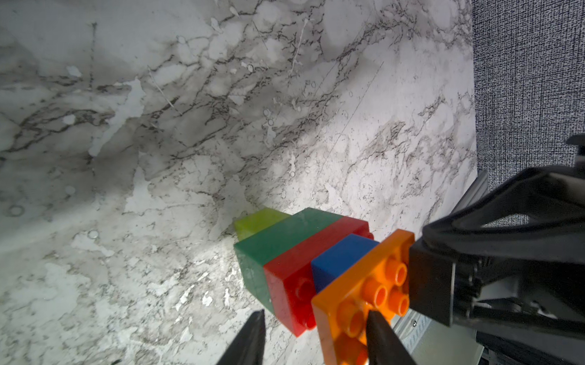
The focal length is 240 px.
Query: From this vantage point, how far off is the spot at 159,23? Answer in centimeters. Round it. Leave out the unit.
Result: 14
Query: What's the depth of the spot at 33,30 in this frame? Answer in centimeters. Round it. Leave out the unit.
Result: 12
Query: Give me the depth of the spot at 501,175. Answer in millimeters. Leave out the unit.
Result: 536
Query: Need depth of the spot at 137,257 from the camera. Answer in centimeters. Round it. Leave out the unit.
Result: 15
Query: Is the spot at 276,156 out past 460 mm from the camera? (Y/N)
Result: N
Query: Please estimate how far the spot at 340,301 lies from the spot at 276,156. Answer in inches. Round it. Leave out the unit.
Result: 6
